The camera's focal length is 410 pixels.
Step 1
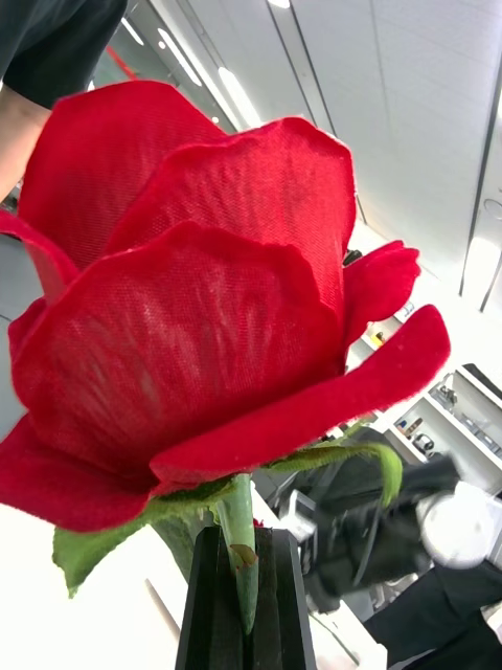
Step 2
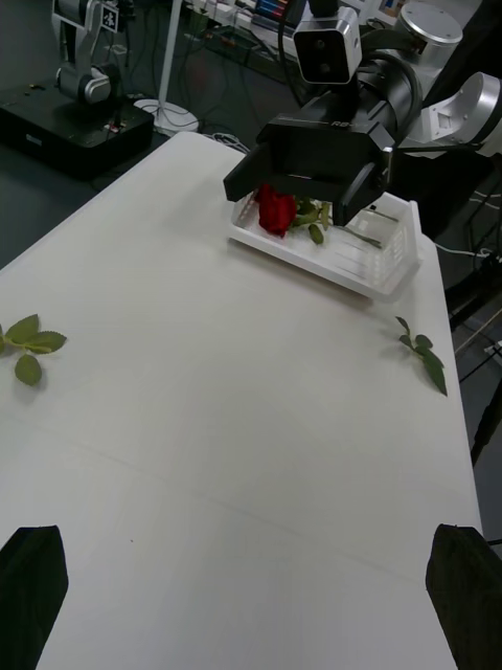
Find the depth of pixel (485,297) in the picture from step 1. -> 4.94 m
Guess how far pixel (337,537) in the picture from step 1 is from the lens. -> 0.49 m
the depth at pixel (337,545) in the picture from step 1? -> 0.48 m
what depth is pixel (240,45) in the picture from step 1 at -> 4.72 m
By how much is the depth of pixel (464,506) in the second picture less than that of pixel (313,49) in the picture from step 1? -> 3.22 m
